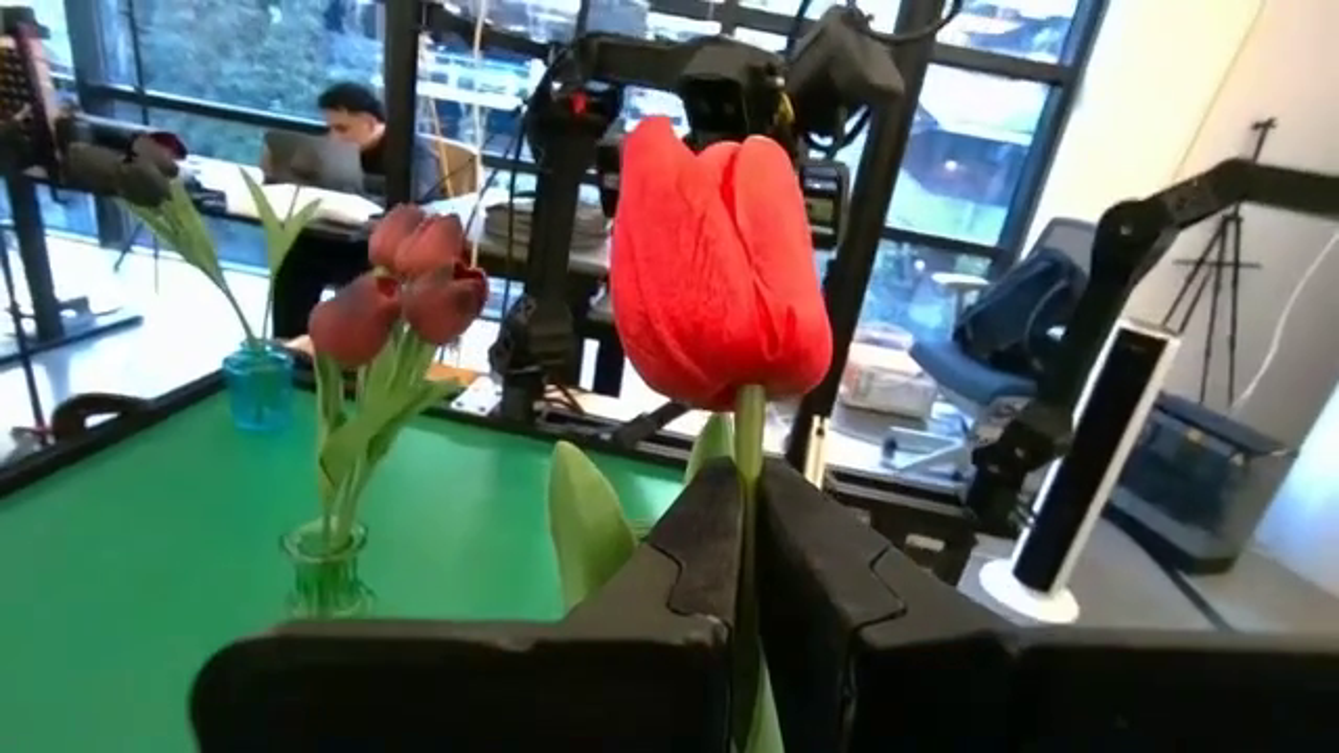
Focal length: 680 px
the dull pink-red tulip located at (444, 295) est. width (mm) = 31
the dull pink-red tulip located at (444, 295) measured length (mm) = 45
